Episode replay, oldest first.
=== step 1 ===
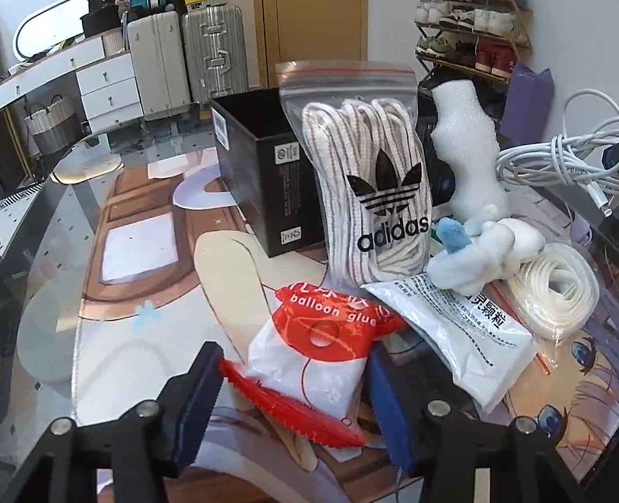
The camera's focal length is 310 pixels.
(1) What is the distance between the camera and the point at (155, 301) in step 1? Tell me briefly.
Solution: Close to 15.8 centimetres.
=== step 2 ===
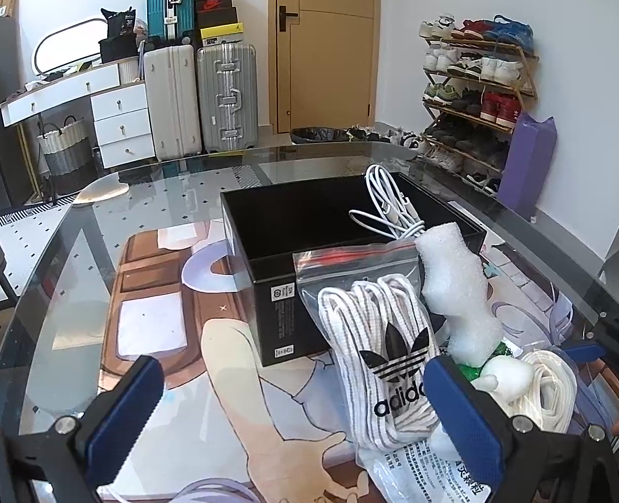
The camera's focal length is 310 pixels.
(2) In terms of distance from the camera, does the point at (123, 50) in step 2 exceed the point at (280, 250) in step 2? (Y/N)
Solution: Y.
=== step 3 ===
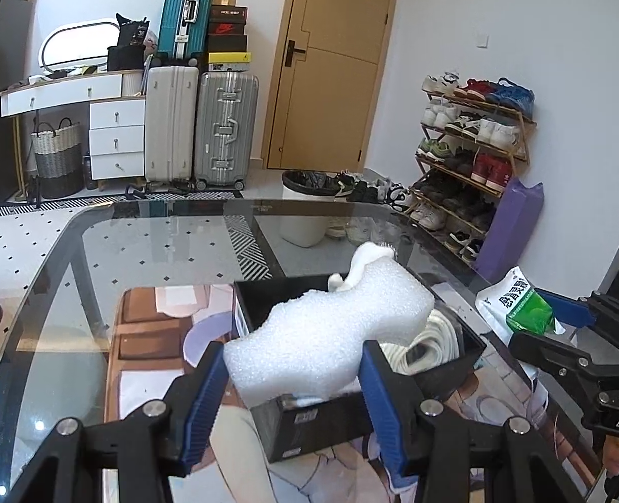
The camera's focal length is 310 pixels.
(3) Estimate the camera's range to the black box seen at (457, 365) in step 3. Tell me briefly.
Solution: Close to 20.5 centimetres.
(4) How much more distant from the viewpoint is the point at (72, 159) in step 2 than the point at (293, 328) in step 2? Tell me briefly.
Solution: That's about 126.6 centimetres.
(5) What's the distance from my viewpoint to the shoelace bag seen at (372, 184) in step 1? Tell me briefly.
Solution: Somewhere near 13.7 centimetres.
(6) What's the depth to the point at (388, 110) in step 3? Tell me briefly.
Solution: Somewhere near 235.8 centimetres.
